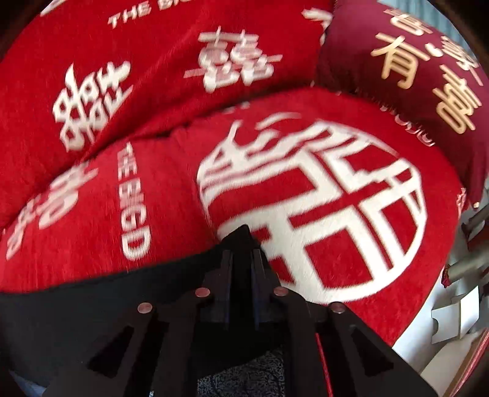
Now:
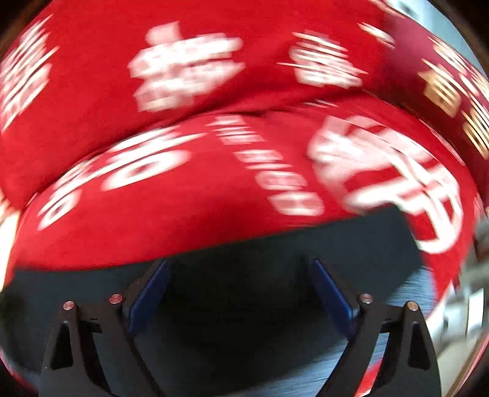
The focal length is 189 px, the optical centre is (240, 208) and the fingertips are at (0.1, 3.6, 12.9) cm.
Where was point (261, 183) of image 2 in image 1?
[123, 221]
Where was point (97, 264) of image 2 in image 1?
[22, 291]
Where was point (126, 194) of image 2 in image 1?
[42, 235]
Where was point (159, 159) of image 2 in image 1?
[65, 200]
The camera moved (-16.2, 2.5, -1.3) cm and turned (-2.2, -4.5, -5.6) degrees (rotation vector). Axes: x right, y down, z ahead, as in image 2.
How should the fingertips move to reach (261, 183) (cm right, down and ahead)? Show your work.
In image 1: (123, 221)
Lens distortion: too large to triangulate
Depth ≈ 21.0 cm
Right of the camera = (x - centre x) · depth / focal length = (261 - 240) · 21.0 / 189 = 2.3 cm
Down from the camera = (y - centre y) · depth / focal length = (183 - 208) · 21.0 / 189 = -2.8 cm
From the fingertips = (right, down, depth) - fingertips = (2.3, -2.8, 21.0) - (0.1, 3.6, 12.9) = (2.2, -6.4, 8.1) cm
Between the fingers? no
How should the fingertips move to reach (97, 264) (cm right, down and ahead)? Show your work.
In image 1: (22, 291)
Lens distortion: too large to triangulate
Depth ≈ 15.0 cm
Right of the camera ≈ -15.0 cm
Down from the camera ≈ 5.9 cm
From the fingertips = (right, down, depth) - fingertips = (-15.0, 5.9, 15.0) - (0.1, 3.6, 12.9) = (-15.1, 2.3, 2.1) cm
Between the fingers? no
